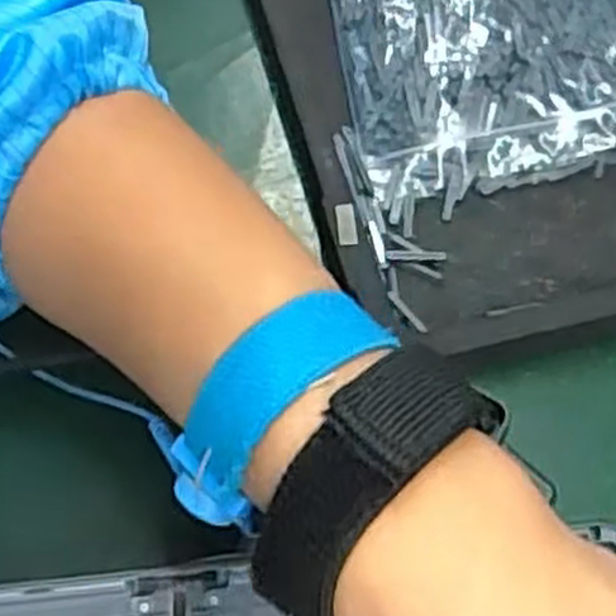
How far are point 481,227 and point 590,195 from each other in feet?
0.145

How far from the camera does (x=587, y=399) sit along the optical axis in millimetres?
330

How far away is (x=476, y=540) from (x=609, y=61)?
23.2 cm

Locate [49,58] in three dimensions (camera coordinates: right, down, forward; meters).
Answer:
(-0.065, -0.063, 0.227)

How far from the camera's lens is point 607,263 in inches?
13.37

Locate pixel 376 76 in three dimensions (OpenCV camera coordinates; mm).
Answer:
(27, -92, 363)

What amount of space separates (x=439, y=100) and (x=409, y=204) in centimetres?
4.3

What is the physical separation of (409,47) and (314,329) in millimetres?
189

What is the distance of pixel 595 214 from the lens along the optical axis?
34.9 centimetres

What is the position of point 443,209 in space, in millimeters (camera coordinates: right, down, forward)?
(50, -37, 346)

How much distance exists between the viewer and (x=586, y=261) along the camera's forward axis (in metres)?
0.341

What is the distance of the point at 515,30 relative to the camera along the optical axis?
0.360m

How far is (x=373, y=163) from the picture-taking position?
0.353 m

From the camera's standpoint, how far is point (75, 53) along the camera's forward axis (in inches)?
9.18

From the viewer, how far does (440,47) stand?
1.170 feet

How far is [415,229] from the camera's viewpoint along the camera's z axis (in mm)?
343

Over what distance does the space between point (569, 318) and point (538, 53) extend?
0.109 m
